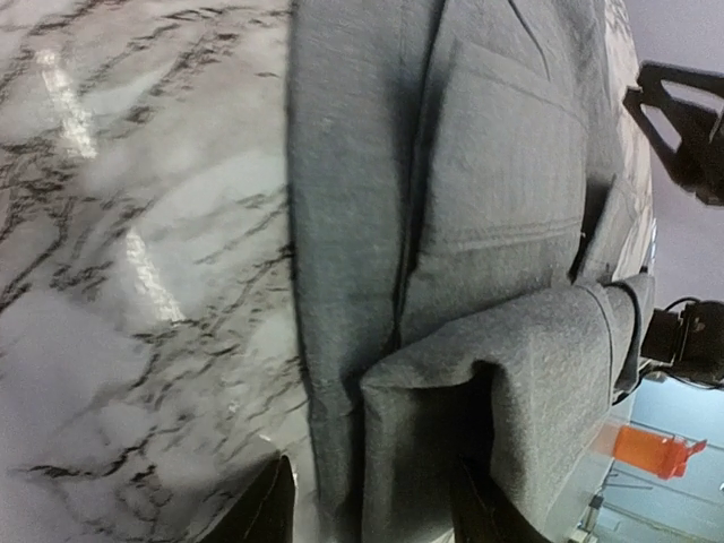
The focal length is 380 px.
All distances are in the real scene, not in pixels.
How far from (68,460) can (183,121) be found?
0.076 meters

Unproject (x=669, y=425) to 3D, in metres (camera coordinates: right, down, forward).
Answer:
(2.482, 1.214, 2.325)

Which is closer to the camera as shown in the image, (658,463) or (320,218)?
(320,218)

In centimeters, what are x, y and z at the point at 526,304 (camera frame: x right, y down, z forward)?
(4.8, 0.8, 11.1)

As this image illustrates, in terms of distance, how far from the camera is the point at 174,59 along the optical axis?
6.1 centimetres

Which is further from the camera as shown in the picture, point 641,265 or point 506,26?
point 641,265

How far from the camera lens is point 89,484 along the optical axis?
0.060 metres

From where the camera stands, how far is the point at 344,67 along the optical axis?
3.37 inches

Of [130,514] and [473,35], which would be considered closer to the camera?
[130,514]

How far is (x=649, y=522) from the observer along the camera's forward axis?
2824 mm

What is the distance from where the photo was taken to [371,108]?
9.1 cm

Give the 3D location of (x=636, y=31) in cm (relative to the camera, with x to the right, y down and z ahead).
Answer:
(33.4, -31.0, 32.6)

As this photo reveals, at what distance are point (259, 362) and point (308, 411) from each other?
0.071 feet

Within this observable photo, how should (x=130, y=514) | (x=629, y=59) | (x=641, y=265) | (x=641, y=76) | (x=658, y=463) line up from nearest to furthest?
(x=130, y=514) < (x=641, y=76) < (x=629, y=59) < (x=641, y=265) < (x=658, y=463)

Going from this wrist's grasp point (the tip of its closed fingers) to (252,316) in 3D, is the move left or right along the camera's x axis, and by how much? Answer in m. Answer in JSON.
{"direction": "left", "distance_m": 0.027}

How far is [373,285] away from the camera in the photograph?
0.098 metres

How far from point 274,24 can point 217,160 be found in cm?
3.6

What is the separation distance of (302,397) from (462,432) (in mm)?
48

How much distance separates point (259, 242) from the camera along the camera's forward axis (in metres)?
0.082

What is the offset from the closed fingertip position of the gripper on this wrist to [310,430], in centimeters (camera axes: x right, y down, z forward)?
(-1.7, -1.1, 0.6)

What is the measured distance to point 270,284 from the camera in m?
0.086

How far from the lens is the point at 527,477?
3.27 inches

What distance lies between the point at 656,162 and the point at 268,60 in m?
0.532

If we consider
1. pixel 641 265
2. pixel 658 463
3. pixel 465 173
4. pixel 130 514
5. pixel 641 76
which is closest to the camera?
pixel 130 514

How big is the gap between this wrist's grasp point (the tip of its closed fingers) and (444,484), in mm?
27

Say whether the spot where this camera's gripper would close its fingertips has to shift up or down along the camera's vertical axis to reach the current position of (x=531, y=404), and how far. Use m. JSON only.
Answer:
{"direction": "up", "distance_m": 0.021}

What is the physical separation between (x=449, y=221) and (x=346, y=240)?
29 mm
